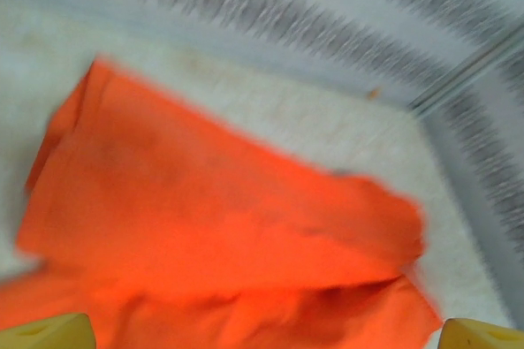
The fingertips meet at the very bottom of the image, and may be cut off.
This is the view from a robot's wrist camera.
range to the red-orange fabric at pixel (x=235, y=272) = 0.359 metres
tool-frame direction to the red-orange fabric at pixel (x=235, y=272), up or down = Down
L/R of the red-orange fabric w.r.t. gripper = Left
